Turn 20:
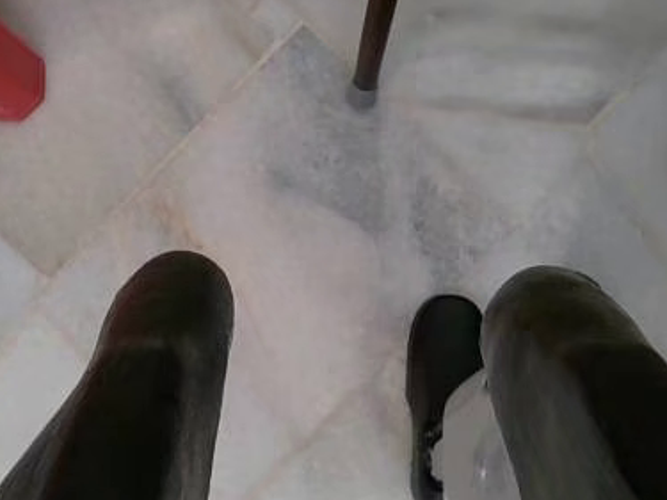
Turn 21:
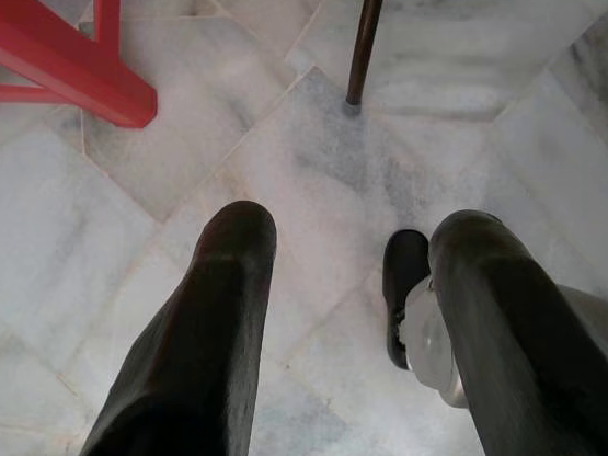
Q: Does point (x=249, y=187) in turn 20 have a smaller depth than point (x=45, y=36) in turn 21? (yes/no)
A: No.
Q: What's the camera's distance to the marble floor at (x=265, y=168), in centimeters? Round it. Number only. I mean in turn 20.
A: 65
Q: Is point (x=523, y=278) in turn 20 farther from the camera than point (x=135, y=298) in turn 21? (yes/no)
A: No.
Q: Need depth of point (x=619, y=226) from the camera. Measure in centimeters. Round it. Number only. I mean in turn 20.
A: 64
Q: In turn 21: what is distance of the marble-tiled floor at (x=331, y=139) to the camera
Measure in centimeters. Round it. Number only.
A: 64
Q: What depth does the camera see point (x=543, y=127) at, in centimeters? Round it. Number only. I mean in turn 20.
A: 64
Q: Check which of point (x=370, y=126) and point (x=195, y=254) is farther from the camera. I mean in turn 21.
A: point (x=370, y=126)
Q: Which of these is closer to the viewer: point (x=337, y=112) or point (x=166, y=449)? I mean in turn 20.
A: point (x=166, y=449)
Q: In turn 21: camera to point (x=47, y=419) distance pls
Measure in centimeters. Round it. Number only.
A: 69
